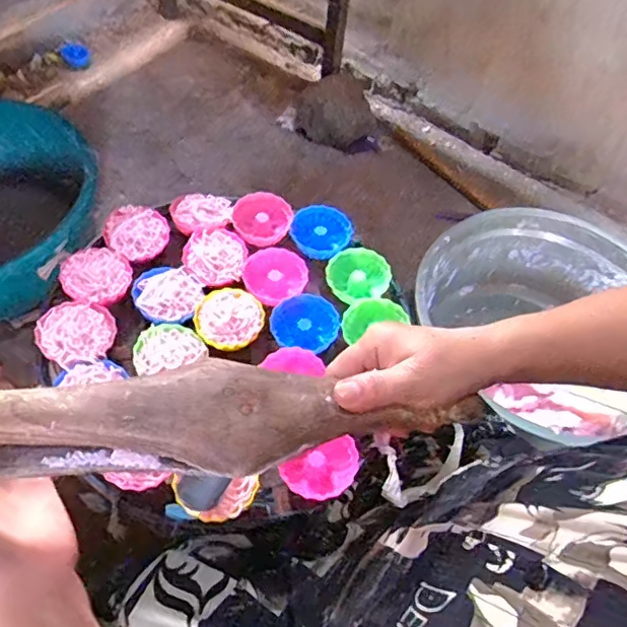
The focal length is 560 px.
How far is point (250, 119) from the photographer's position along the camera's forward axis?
1280 mm

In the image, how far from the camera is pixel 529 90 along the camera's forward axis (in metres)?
1.101

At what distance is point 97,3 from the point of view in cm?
142.3

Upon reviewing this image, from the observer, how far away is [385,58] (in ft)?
4.232

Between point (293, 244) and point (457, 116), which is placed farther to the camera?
point (457, 116)

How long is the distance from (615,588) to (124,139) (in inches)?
46.72

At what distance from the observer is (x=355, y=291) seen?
567 mm

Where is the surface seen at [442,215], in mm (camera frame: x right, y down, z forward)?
(266, -201, 1161)

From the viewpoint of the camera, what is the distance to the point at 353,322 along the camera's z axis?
0.527 metres

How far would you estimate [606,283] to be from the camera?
3.174 feet

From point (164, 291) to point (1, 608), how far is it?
0.292 m

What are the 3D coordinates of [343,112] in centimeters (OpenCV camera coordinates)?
(6.5, -43.5, 121.9)

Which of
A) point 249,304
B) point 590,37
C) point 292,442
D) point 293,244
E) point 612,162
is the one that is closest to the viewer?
point 292,442

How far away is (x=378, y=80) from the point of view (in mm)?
1319

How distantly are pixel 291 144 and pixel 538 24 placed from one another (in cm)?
52.2

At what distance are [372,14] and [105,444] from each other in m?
1.210

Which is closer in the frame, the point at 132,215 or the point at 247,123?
the point at 132,215

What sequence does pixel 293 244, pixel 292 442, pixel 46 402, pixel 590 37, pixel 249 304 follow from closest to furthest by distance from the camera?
pixel 46 402, pixel 292 442, pixel 249 304, pixel 293 244, pixel 590 37

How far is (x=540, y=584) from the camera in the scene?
0.286m

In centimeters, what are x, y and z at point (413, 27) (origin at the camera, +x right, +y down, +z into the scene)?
(21.6, -61.7, 121.9)

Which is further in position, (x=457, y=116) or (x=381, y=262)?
(x=457, y=116)

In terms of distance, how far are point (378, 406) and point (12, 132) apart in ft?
3.302

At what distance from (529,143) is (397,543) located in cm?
102.8
